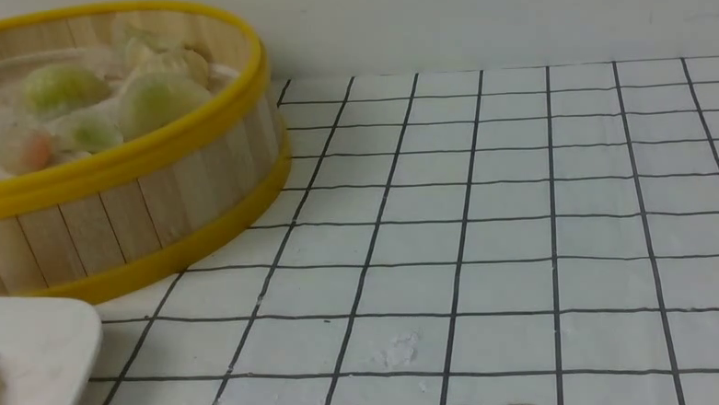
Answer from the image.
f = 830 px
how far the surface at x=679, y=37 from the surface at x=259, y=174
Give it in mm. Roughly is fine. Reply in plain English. approx 314 millimeters
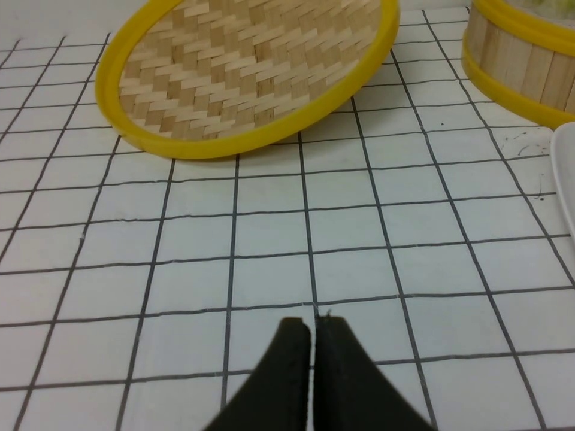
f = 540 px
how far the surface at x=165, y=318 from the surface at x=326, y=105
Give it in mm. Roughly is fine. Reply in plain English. approx 177 millimeters
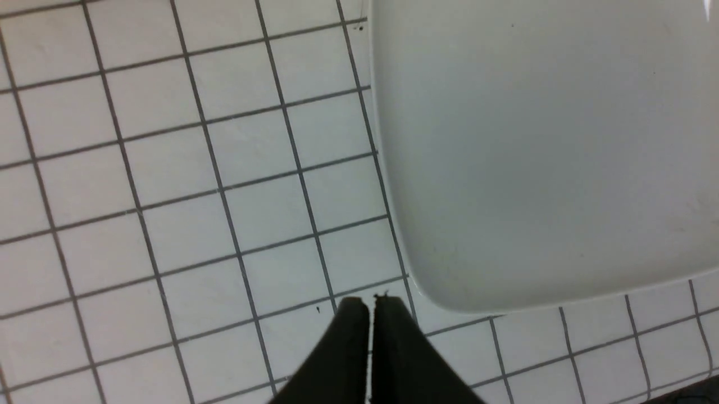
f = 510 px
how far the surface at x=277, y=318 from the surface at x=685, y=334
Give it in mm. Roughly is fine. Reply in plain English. approx 272 millimeters
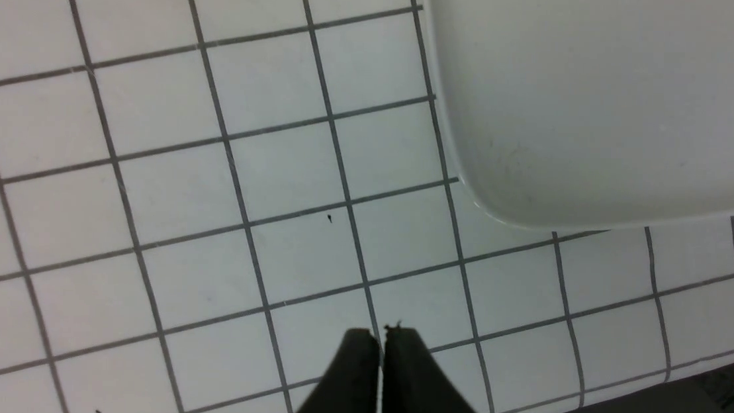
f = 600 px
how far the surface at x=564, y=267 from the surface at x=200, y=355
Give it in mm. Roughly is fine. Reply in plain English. approx 175 millimeters
